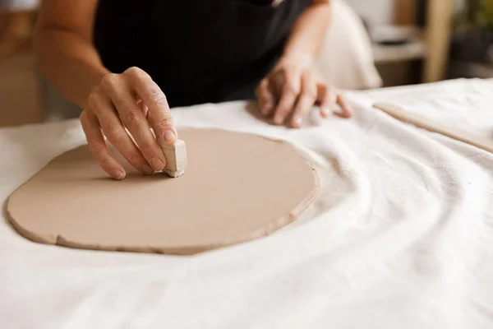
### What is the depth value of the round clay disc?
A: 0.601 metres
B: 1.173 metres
A

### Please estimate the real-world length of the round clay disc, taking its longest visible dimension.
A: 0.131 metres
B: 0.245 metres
B

